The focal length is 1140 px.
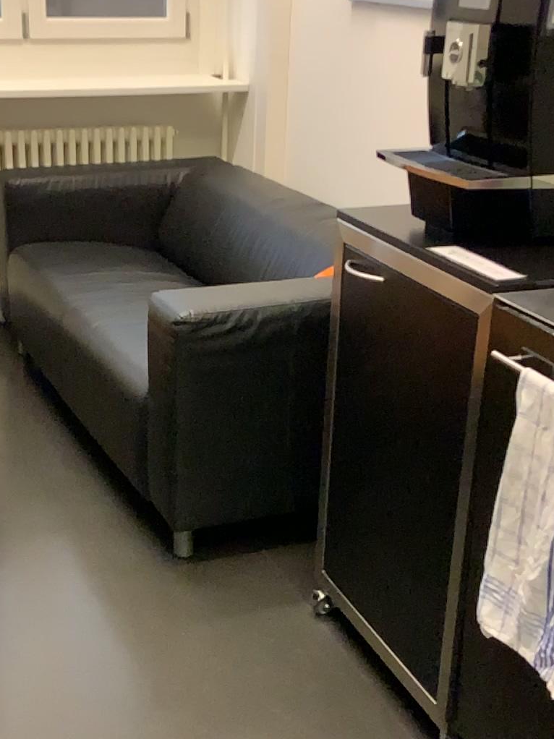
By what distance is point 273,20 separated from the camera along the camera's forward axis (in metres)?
3.97

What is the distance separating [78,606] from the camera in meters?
2.52

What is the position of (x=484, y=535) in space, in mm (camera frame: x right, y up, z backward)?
(315, -253, -1754)

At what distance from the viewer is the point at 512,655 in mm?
1774

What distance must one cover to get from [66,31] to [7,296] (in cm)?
115

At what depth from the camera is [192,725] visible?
2.15 metres

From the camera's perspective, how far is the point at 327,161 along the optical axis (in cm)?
368

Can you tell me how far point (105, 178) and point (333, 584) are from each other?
6.67 ft

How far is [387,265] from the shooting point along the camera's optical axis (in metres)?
2.09

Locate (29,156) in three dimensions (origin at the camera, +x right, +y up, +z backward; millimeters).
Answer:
(-915, 787, -4208)

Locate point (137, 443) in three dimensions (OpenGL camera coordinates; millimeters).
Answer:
(-339, -181, -2763)

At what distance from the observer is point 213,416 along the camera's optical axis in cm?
258

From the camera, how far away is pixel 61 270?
372 centimetres

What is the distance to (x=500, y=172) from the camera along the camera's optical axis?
78.1 inches
